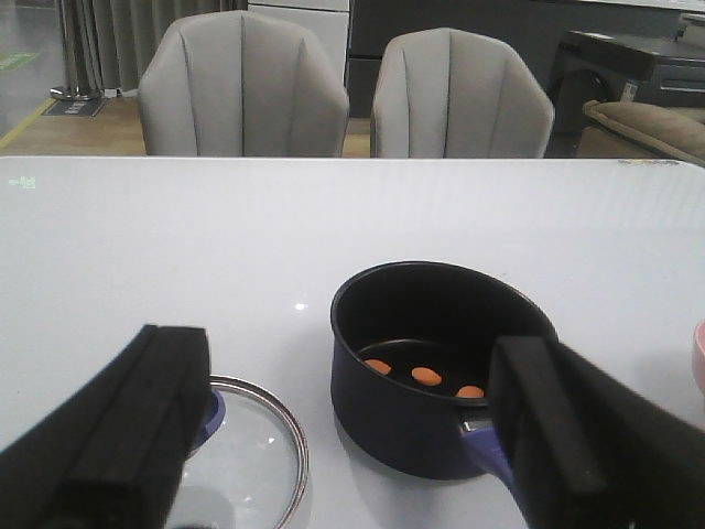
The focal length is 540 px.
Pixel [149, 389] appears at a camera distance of 8.7 cm.
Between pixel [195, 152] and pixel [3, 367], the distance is 87.1 cm.
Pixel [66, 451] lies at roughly 7.3 cm from the camera.
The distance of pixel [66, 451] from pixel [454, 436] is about 31.0 cm.
